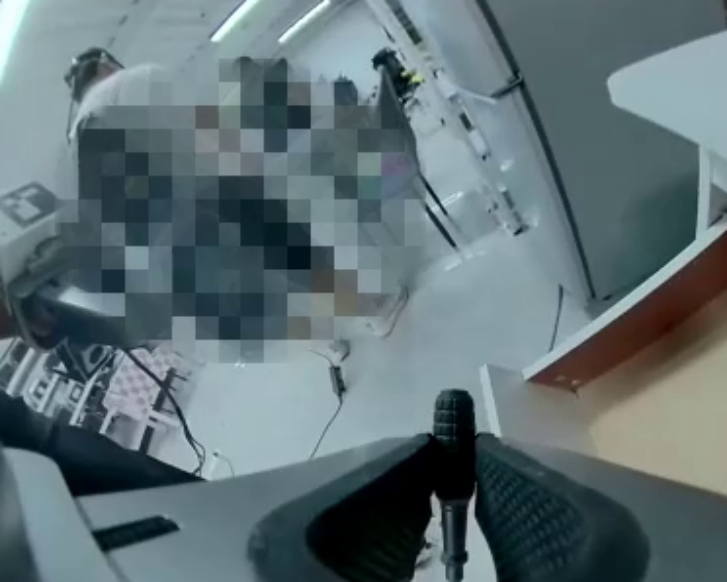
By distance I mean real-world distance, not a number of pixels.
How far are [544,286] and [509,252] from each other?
0.814 ft

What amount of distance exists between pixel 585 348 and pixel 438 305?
0.964 metres

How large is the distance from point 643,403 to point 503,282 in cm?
85.4

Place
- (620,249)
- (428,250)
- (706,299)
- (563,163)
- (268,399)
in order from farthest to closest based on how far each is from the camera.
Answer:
1. (268,399)
2. (428,250)
3. (620,249)
4. (563,163)
5. (706,299)

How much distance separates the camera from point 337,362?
143.1 centimetres

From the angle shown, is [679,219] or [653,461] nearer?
[653,461]

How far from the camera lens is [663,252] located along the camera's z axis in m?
0.523

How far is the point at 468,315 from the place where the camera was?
104.7cm

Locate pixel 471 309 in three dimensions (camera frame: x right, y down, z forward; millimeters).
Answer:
(398, 71, 1050)

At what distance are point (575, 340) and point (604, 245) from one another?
0.493m

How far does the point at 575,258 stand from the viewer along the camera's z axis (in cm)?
57.4

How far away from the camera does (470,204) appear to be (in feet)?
4.835

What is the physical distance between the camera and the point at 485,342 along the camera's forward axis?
924 millimetres

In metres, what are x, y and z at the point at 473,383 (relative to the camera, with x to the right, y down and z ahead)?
(0.338, 0.301, 0.871)

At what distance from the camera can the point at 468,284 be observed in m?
1.140

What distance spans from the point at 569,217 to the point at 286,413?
1.534 metres

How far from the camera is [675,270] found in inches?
5.94

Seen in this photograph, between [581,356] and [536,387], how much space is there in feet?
0.212

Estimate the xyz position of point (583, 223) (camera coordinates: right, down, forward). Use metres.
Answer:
(0.460, -0.150, 0.507)

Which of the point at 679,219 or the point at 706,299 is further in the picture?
the point at 679,219

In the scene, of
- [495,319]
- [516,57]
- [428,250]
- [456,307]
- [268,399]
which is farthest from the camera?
[268,399]

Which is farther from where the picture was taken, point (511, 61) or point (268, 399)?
point (268, 399)

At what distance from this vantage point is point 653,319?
7.55 inches
